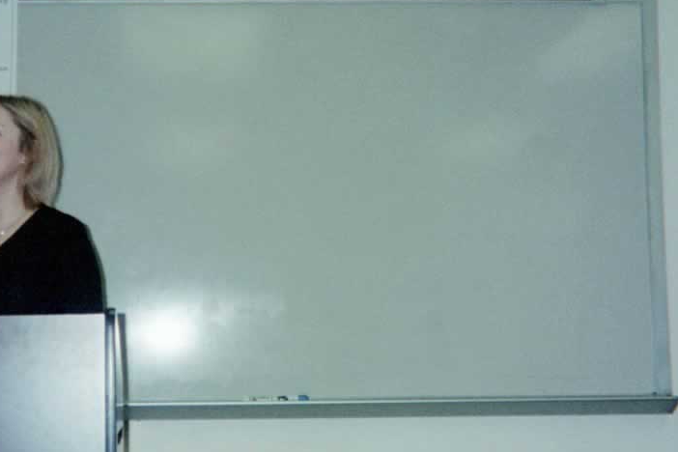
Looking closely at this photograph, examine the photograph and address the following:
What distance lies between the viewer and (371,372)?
9.17 feet

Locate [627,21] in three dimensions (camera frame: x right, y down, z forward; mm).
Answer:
(850, -611, 3035)

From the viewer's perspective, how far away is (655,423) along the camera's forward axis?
2.95 m

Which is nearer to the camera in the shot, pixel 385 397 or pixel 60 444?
pixel 60 444

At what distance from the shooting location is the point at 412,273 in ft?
9.31

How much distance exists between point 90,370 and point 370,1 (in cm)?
179

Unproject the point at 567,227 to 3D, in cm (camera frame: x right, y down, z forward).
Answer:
(65, 0, 293)

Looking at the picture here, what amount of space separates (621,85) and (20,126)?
5.75 feet

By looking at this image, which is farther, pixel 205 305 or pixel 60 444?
pixel 205 305

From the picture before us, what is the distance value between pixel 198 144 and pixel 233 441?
850 mm

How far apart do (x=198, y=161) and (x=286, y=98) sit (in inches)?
12.6

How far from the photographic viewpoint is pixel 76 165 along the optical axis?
108 inches

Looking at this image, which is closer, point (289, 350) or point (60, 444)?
point (60, 444)

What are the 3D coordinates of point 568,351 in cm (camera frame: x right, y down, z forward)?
(64, 35, 289)

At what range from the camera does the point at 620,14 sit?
304 cm

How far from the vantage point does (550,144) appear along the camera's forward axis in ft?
9.68

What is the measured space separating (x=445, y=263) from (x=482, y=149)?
1.16 ft

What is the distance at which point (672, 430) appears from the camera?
296cm

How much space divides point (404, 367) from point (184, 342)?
62 cm

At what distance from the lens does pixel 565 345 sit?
2.89 m

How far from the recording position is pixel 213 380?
8.93ft
